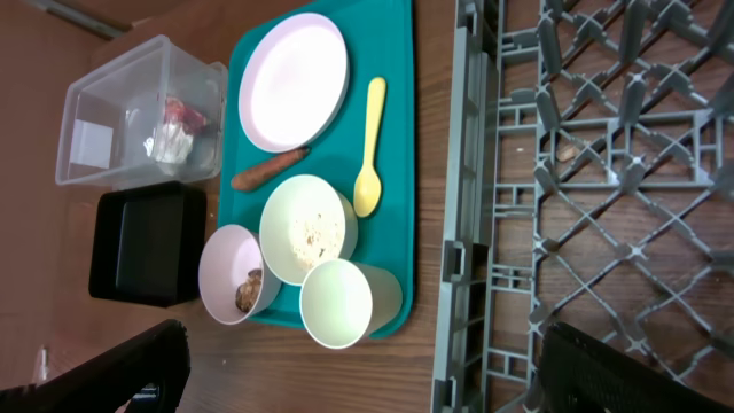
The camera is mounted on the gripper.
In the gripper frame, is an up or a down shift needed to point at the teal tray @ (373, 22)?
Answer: Up.
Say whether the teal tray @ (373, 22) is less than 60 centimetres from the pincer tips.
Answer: Yes.
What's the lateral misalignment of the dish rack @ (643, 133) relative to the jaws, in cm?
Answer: 21.1 centimetres to the right.
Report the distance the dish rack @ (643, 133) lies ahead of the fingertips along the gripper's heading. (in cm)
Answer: Approx. 20.6 centimetres.
